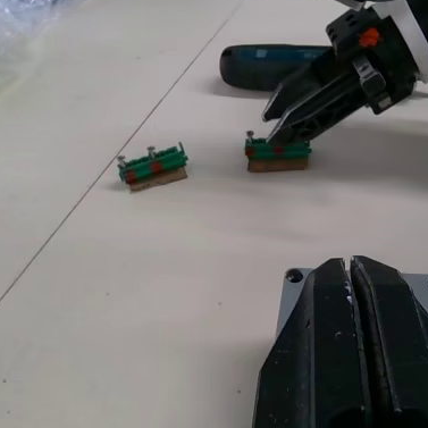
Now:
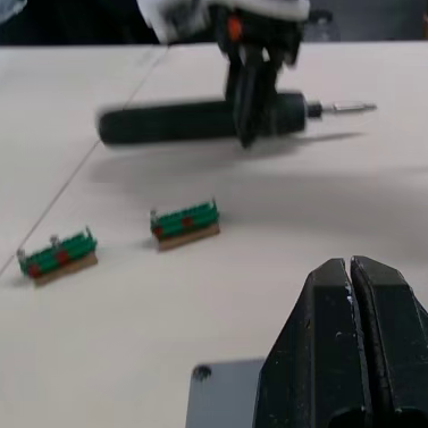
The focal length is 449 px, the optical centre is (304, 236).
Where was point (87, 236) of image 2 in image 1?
[180, 151]
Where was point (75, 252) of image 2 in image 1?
[168, 165]
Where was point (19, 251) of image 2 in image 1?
[119, 156]
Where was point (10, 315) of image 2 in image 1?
[107, 214]
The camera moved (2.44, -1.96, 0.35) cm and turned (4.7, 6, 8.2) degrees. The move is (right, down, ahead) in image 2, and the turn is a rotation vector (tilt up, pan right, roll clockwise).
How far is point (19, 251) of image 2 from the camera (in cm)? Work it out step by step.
In image 1: (119, 156)
Lens distortion: too large to triangulate
Depth by eye ≈ 29.6 cm
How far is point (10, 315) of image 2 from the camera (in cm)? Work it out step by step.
In image 1: (107, 214)
Lens distortion: too large to triangulate
Depth by eye ≈ 28.5 cm
